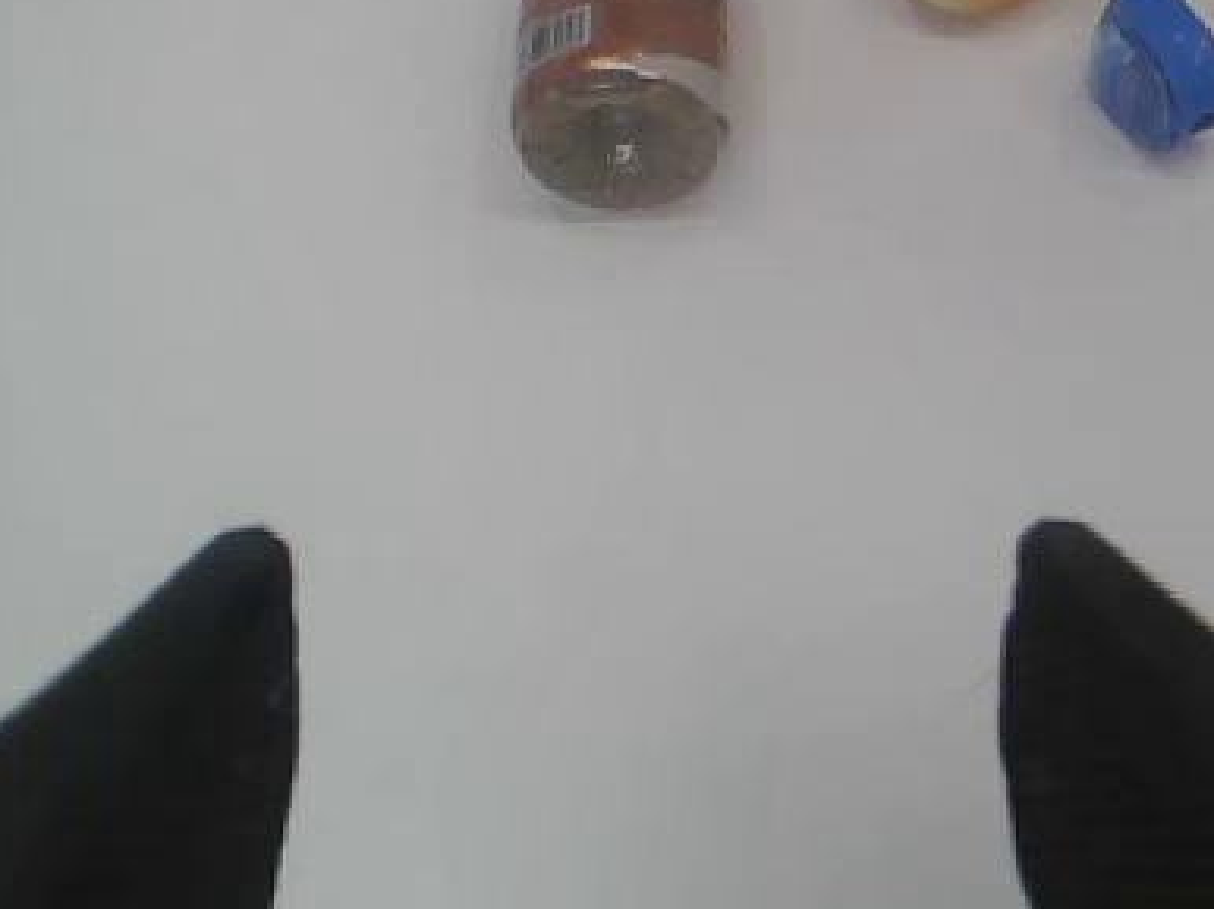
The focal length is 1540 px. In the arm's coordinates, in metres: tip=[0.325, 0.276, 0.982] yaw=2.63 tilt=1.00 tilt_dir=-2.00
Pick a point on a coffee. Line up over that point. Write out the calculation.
Coffee: at (624, 29)
Spot straight below the gripper: below the picture
Offset right in the picture ≈ -0.023 m
Offset up in the picture ≈ 0.225 m
Picture right, in the arm's axes = (cos(yaw), sin(yaw)) = (cos(2.63), sin(2.63)) = (-0.872, 0.490)
Picture up, in the arm's axes = (-sin(yaw), cos(yaw)) = (-0.490, -0.872)
Move = offset right * picture right + offset up * picture up = -0.023 * (-0.872, 0.490) + 0.225 * (-0.490, -0.872) = (-0.090, -0.207) m
New position = tip + move = (0.325, 0.276) + (-0.090, -0.207) = (0.235, 0.069) m
Length of the move = sqrt((-0.090)^2 + (-0.207)^2) = 0.226 m
Lined up to begin with (within 0.02 m)? 0.226 >= 0.02, so no
